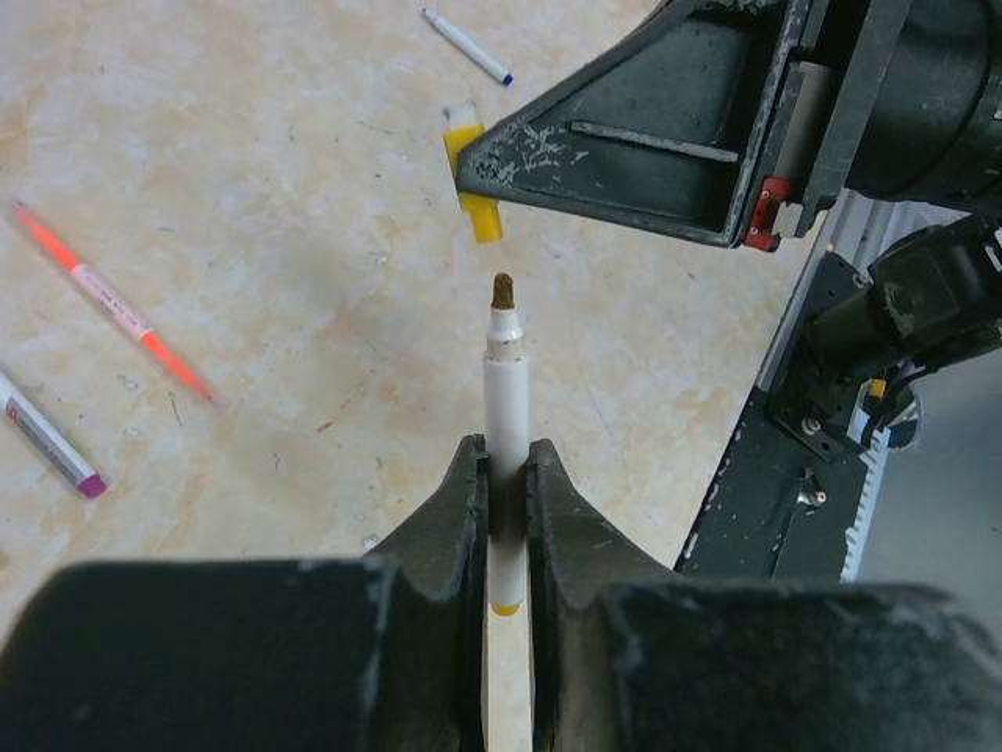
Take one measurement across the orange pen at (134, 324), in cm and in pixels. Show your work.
Actual size ≈ 14.0 cm
Endpoints: (16, 206), (210, 400)
Size in the image = √((210 − 16)² + (400 − 206)²) = 274 px
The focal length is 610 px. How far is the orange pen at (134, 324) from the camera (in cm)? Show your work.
Depth = focal length × actual size ÷ size in the image = 610 × 14.0 ÷ 274 = 31.2 cm
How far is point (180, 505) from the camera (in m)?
0.29
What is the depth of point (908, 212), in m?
0.63
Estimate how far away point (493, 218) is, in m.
0.19
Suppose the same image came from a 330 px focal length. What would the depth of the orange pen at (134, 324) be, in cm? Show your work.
Depth = focal length × actual size ÷ size in the image = 330 × 14.0 ÷ 274 = 16.9 cm
